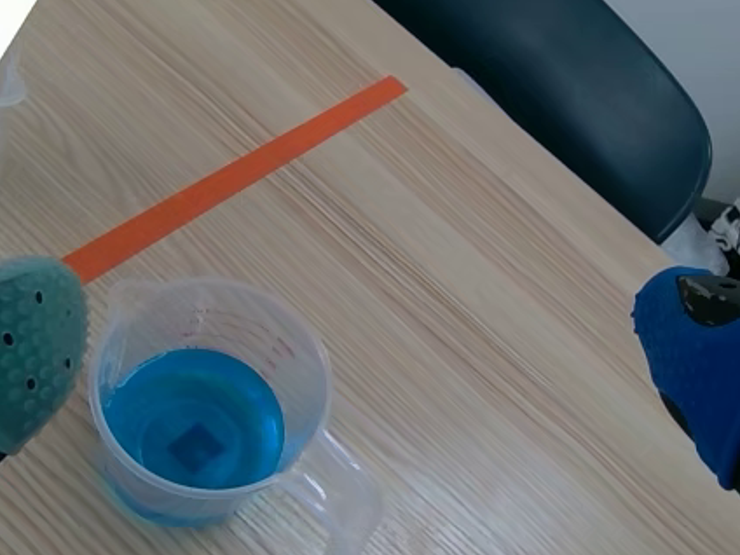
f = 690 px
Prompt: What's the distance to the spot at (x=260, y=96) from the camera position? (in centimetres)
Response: Around 50.1 cm

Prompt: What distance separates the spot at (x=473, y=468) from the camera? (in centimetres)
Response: Around 39.8 cm

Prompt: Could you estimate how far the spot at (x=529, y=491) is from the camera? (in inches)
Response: Around 15.9 in

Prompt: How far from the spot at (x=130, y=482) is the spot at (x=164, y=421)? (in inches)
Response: Around 2.6 in

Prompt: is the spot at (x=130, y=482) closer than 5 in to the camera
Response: No

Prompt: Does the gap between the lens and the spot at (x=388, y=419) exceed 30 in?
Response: No

